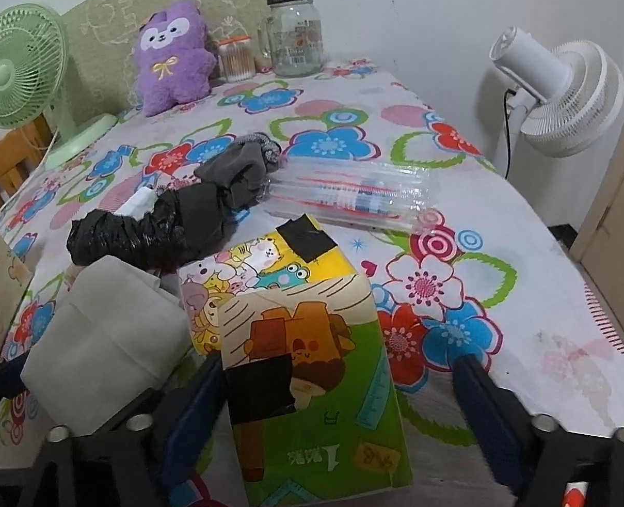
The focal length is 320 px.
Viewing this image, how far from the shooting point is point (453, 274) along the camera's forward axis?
153 mm

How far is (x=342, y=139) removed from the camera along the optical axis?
0.882 ft

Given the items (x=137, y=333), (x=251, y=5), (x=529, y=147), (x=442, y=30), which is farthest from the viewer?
(x=529, y=147)

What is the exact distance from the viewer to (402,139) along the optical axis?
26.0 cm

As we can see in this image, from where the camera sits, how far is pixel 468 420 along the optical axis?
8.4 cm

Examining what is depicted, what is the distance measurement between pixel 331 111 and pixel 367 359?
0.295 metres

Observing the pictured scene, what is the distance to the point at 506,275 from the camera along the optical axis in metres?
0.147

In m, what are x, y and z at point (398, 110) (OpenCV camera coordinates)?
(0.090, -0.155, 0.309)

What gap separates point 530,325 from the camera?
124 millimetres

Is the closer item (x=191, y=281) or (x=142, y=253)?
(x=191, y=281)

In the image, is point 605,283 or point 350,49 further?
point 605,283

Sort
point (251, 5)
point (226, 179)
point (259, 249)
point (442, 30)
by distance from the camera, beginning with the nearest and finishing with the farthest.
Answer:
point (259, 249)
point (226, 179)
point (251, 5)
point (442, 30)

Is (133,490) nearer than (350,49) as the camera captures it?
Yes

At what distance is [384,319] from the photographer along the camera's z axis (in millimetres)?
141

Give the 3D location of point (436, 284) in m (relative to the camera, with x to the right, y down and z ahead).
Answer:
(0.062, 0.015, 0.150)

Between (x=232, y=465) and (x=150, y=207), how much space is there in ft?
0.629

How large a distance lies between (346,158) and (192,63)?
14.39 inches

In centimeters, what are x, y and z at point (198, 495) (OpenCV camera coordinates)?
(-4.9, 9.5, 9.4)

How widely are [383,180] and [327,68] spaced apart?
0.401 metres

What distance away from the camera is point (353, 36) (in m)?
0.521

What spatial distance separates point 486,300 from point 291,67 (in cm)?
44.3

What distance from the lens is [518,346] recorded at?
119mm

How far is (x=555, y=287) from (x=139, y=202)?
0.925ft
